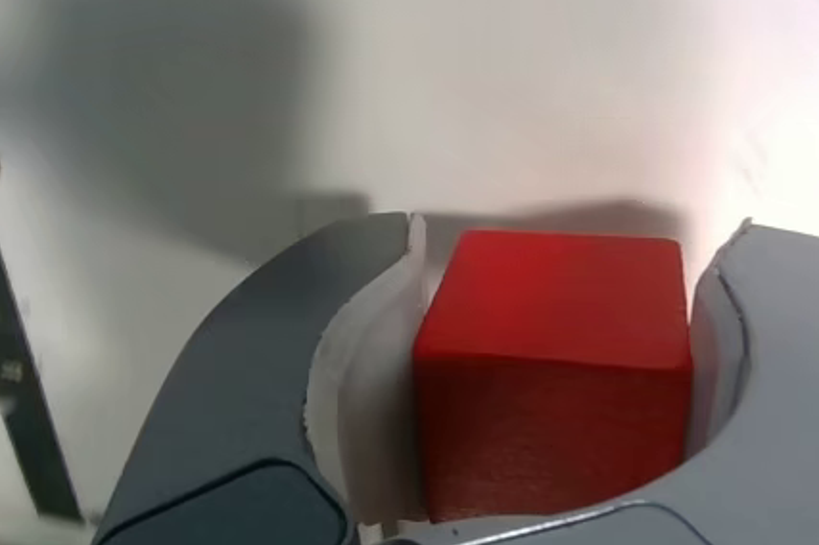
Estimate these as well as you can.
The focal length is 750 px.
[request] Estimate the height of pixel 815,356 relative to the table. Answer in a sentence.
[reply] Measured up from the table, pixel 815,356 is at 8.5 cm.
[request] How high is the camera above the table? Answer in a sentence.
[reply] The lens's height over the table is 15.5 cm.
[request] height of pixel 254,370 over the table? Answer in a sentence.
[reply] Measured up from the table, pixel 254,370 is at 9.1 cm.
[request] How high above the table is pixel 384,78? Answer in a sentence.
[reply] Pixel 384,78 is 0.0 cm above the table.
